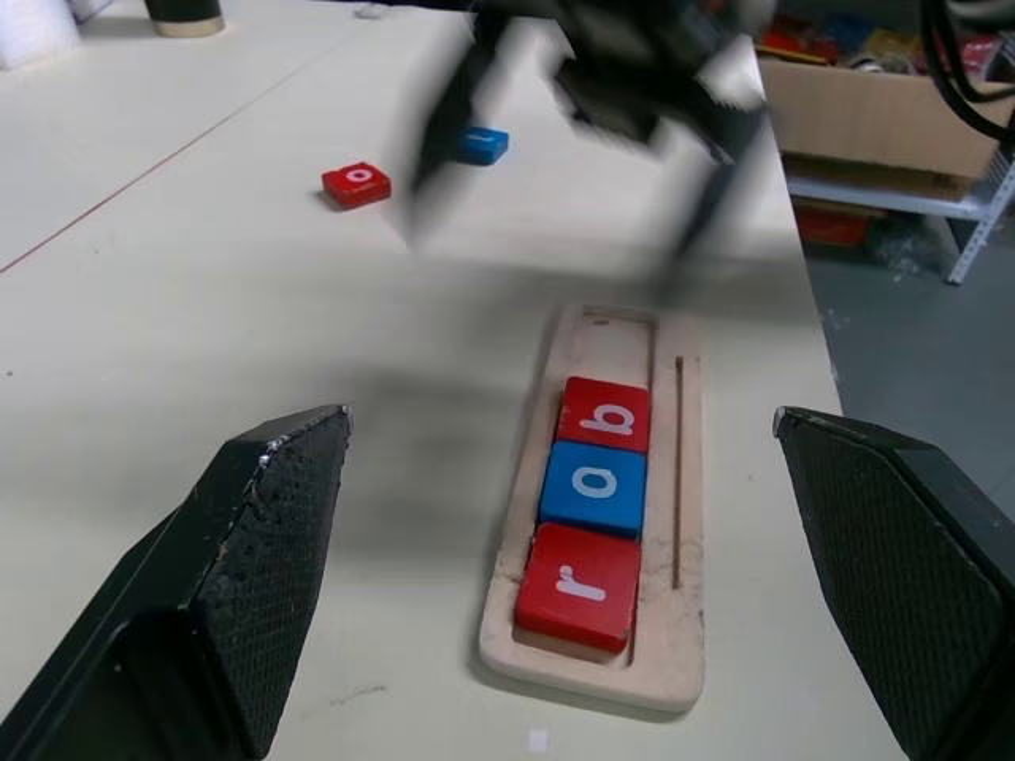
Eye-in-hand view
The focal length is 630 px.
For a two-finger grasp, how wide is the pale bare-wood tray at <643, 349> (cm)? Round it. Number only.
6
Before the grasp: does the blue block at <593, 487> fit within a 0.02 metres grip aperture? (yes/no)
no
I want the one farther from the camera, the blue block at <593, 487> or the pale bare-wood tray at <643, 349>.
pale bare-wood tray
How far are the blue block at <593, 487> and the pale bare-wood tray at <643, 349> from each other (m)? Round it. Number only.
0.09
